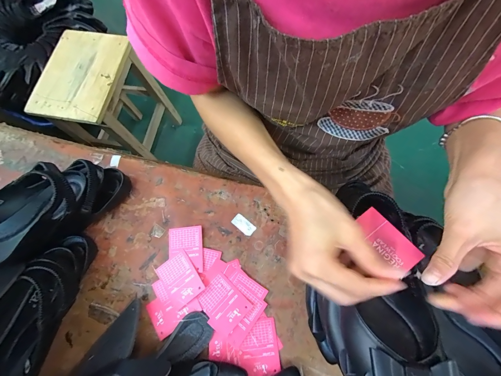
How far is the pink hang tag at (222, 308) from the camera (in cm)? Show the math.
Edge pixels: (204, 289), (239, 322)
Real size ≈ 7.2 cm
Size in the image = √((239 − 204)² + (322 − 289)²) = 48 px
Focal length ≈ 240 px
Depth = focal length × real size / size in the image = 240 × 7.2 / 48 = 36.0 cm
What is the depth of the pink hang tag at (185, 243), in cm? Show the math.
Edge pixels: (198, 225), (198, 272)
Real size ≈ 7.7 cm
Size in the image = 272 − 225 = 47 px
Depth = focal length × real size / size in the image = 240 × 7.7 / 47 = 39.3 cm
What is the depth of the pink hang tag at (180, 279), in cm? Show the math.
Edge pixels: (164, 303), (199, 276)
Real size ≈ 6.9 cm
Size in the image = √((199 − 164)² + (303 − 276)²) = 44 px
Depth = focal length × real size / size in the image = 240 × 6.9 / 44 = 37.6 cm
